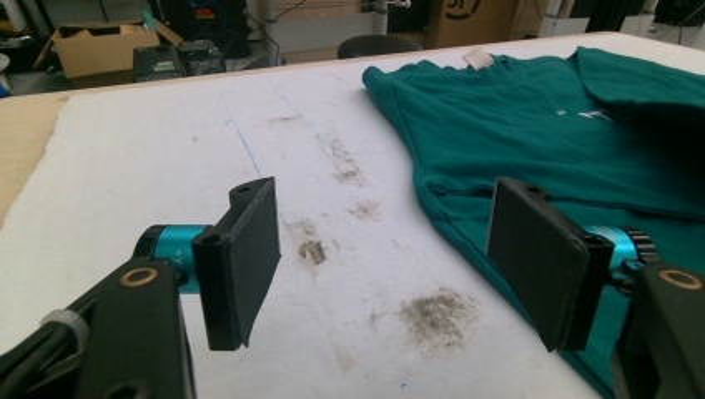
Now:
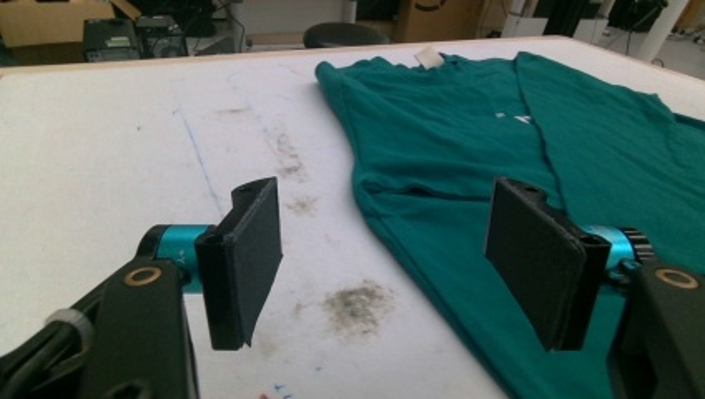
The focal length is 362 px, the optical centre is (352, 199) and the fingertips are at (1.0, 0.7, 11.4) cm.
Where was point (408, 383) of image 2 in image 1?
out of view
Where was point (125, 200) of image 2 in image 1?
[186, 208]
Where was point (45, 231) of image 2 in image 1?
[115, 240]
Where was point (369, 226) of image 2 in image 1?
[439, 231]
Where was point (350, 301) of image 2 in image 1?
[428, 311]
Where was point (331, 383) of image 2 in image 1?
out of view
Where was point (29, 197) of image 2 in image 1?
[97, 207]
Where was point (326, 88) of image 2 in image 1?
[376, 93]
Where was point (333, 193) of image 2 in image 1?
[395, 197]
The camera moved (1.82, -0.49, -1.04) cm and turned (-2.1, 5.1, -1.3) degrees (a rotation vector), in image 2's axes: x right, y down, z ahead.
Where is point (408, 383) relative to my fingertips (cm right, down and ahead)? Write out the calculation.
In image 1: out of view, so can't triangulate
Depth by eye ~ 13.9 cm
Right of the camera = (x - centre x) * depth / focal length = (408 - 352) * 13.9 / 362 = 2.2 cm
Down from the camera = (y - centre y) * depth / focal length = (383 - 199) * 13.9 / 362 = 7.1 cm
Offset = (right, down, depth) - fingertips = (2.2, 7.1, 13.9) - (1.0, 0.7, 11.4) = (1.2, 6.4, 2.5) cm
If I closed now, would that point be between the fingertips? no
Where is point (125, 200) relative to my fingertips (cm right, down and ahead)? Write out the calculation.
In image 1: (186, 208)
Lens distortion: small, but the shift is too small to rely on once the turn is undone
Depth by eye ~ 20.4 cm
Right of the camera = (x - centre x) * depth / focal length = (125 - 352) * 20.4 / 362 = -12.8 cm
Down from the camera = (y - centre y) * depth / focal length = (200 - 199) * 20.4 / 362 = 0.1 cm
Offset = (right, down, depth) - fingertips = (-12.8, 0.1, 20.4) - (1.0, 0.7, 11.4) = (-13.8, -0.6, 9.0) cm
If I closed now, would that point be between the fingertips? no
